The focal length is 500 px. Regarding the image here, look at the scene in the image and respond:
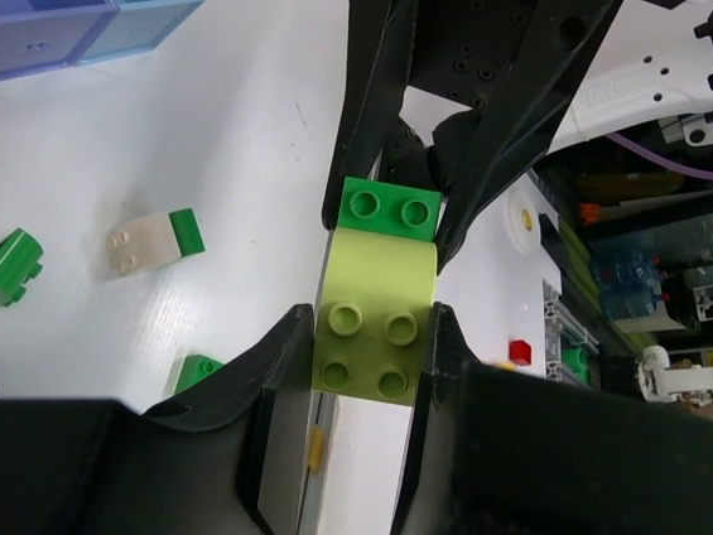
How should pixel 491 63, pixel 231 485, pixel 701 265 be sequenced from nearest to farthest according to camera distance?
1. pixel 231 485
2. pixel 491 63
3. pixel 701 265

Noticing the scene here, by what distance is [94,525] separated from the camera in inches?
1.46

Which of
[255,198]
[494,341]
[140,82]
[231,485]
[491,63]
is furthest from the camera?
[494,341]

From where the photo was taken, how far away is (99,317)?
324 mm

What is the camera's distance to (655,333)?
5155 millimetres

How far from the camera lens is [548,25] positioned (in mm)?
134

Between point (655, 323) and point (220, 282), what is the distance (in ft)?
14.738

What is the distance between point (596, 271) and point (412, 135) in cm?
400.6

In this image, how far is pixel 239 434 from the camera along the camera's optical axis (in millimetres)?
71

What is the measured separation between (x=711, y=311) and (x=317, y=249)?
4.997 metres

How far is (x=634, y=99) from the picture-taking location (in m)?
0.433

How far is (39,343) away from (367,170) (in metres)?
0.236

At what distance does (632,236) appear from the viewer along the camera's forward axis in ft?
13.335

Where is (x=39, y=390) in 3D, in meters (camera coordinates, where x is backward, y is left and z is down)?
(-0.289, 0.186, 0.072)

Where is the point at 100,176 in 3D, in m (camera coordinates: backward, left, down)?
(-0.345, 0.179, -0.064)

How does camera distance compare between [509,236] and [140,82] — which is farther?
[509,236]

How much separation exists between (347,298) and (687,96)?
0.421 metres

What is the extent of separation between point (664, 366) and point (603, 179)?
3536mm

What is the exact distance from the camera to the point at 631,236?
406.7cm

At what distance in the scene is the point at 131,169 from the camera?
36.4 centimetres

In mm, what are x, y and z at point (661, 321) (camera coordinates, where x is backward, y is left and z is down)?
(-4017, -2502, 440)

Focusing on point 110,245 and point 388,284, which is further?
point 110,245

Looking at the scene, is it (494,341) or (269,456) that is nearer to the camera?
(269,456)
